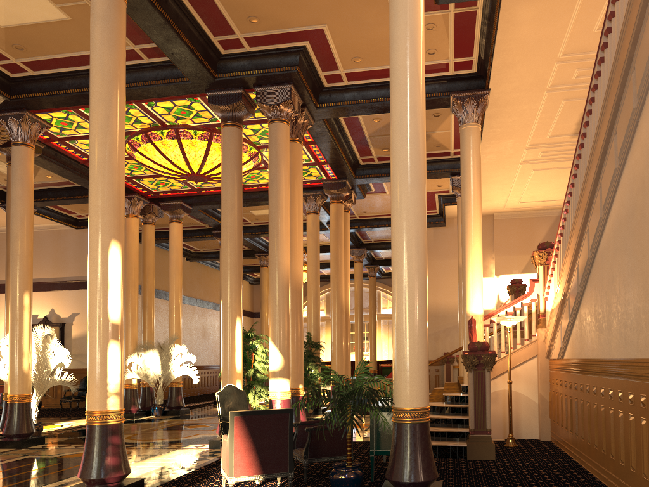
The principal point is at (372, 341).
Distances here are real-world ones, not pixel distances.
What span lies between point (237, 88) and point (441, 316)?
38.5ft

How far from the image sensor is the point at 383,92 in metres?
9.65

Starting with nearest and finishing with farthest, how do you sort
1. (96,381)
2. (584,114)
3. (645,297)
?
(645,297), (96,381), (584,114)

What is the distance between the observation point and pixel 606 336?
5.80m

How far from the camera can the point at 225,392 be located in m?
7.50

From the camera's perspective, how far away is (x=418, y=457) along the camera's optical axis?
5.14 metres

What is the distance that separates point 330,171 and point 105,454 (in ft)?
33.1

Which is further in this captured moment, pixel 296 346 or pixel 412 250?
pixel 296 346

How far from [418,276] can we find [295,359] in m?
4.94

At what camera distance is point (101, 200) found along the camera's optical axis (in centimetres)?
573

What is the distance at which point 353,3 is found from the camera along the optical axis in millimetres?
7448

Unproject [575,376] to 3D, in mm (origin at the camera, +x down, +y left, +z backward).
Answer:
(459, -2716, -7181)

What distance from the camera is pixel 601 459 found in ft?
19.7

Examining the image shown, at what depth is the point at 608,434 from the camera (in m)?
5.72

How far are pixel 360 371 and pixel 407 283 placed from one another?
3.30 feet

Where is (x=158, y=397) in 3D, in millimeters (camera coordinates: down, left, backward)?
(1514, 5638, -14864)

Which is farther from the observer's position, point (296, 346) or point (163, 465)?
point (296, 346)

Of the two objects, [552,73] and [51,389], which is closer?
[552,73]

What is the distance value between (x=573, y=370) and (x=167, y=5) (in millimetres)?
7221

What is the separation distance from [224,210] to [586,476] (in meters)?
6.82

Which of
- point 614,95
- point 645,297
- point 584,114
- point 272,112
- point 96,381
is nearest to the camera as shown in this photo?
point 645,297

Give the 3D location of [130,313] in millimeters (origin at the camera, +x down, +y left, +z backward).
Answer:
(-743, 6283, -14542)

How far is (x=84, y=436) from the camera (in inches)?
430
